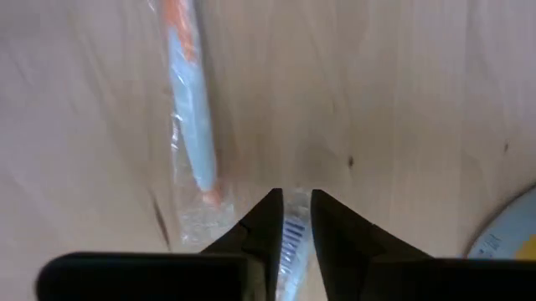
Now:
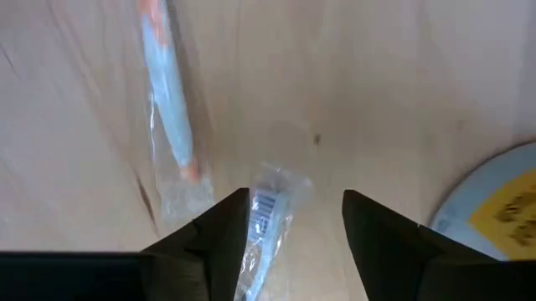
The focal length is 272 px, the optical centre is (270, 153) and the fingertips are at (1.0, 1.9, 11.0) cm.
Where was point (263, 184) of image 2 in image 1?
[292, 209]
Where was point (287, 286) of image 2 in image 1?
out of view
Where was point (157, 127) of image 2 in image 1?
[179, 148]
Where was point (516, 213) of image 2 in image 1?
out of view
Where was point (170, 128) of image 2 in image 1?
[193, 150]
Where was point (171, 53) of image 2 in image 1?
[199, 70]
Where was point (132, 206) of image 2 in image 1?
[148, 231]
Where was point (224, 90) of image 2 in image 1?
[251, 106]
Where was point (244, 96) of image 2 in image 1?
[274, 115]
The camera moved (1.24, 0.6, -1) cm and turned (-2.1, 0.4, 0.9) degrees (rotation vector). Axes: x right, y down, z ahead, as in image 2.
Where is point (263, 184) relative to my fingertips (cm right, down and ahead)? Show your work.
Match in image 1: (292, 209)
Lens distortion: small
Corrected for the turn = (292, 209) rotated by (2.1, -0.4, -0.9) degrees = (291, 198)
Parallax in x = 291 − 263 = 28 px
Pixels from centre = 291 − 270 = 21 px
Depth = (focal length × move right − pixels from centre × move ahead) / parallax = (272 × 1.24 − 21 × (-1)) / 28 = (337.28 − (-21)) / 28 = 358.28 / 28 = 12.8 cm
Right of the camera = (x − centre x) × depth / focal length = (263 − 270) × 12.8 / 272 = -0.3 cm
Down from the camera = (y − centre y) × depth / focal length = (184 − 153) × 12.8 / 272 = 1.5 cm
Offset = (right, down, depth) − fingertips = (-0.3, 1.5, 12.8) − (1.0, 1.9, 11.0) = (-1.3, -0.4, 1.8) cm
Between the fingers? no
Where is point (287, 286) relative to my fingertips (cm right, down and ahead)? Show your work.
Match in image 1: out of view, so can't triangulate
Depth ≈ 16.6 cm
Right of the camera = (x − centre x) × depth / focal length = (287 − 270) × 16.6 / 272 = 1.0 cm
Down from the camera = (y − centre y) × depth / focal length = (286 − 153) × 16.6 / 272 = 8.1 cm
Offset = (right, down, depth) − fingertips = (1.0, 8.1, 16.6) − (1.0, 1.9, 11.0) = (0.0, 6.2, 5.6) cm
Between the fingers? no
